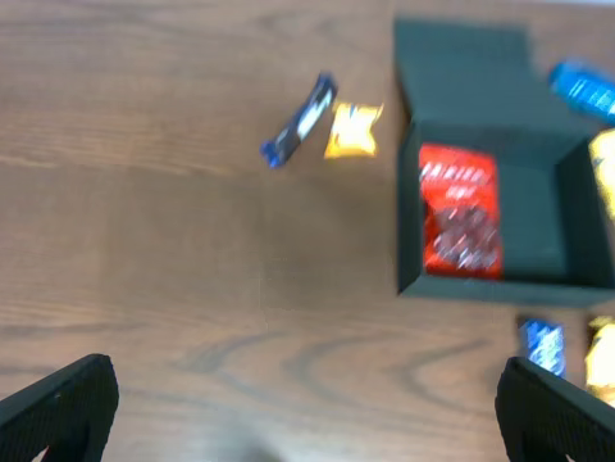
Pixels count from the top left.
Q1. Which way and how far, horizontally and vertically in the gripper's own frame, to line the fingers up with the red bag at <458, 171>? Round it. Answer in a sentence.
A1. To line the gripper up with the red bag at <458, 171> in its own frame, it should move 18 cm to the right and 7 cm down.

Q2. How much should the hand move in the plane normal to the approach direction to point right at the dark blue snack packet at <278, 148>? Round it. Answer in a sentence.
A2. To center the dark blue snack packet at <278, 148> on the tool axis, the gripper moves 3 cm to the left and 6 cm down.

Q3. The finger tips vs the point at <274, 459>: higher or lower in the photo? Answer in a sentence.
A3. In the photo, the finger tips appear higher than the point at <274, 459>.

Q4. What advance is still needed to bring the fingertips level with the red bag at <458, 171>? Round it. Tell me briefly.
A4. Close to 39 cm.

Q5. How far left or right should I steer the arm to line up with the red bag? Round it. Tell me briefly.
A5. Maybe 18 cm to the right.

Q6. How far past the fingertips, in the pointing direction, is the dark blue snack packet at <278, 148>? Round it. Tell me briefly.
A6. About 41 cm, forward only.

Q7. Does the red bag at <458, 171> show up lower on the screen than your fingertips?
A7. No.

